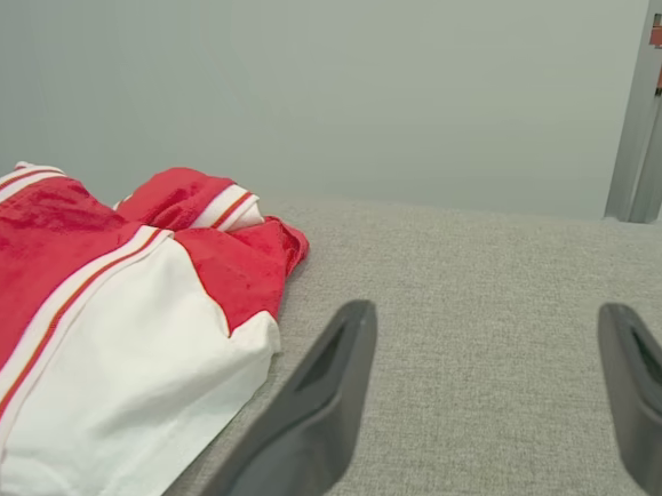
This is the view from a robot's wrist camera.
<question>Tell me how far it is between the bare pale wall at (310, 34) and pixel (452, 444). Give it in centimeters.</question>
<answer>59.9 cm</answer>
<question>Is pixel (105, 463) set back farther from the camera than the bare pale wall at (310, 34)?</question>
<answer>No</answer>
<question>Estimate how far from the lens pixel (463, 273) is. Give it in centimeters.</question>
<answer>35.3 cm</answer>
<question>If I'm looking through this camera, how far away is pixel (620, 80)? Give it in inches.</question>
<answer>25.3 in</answer>
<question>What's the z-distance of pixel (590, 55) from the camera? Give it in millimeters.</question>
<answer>638 mm</answer>
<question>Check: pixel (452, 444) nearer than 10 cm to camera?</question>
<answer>No</answer>
